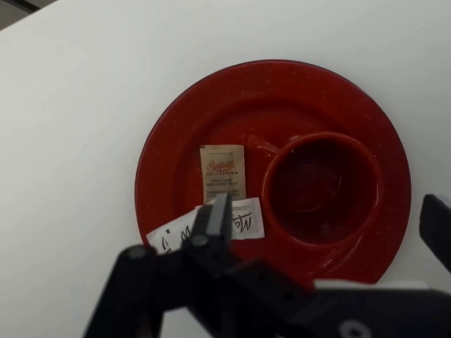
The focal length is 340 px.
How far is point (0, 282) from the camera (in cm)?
36.3
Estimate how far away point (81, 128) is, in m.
0.34
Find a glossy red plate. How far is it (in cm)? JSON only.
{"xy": [272, 100], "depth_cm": 32.1}
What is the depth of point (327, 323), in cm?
7.4
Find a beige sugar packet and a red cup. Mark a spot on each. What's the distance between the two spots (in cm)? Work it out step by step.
Beige sugar packet: pixel (222, 156), depth: about 33.5 cm
Red cup: pixel (322, 179), depth: about 34.0 cm
Offset in the image plane: about 10.1 cm
Depth offset = 34.0 - 33.5 = 0.5 cm
Straight-line distance = sqrt(offset in the image plane^2 + depth offset^2) = sqrt(10.1^2 + 0.5^2) = 10.1 cm
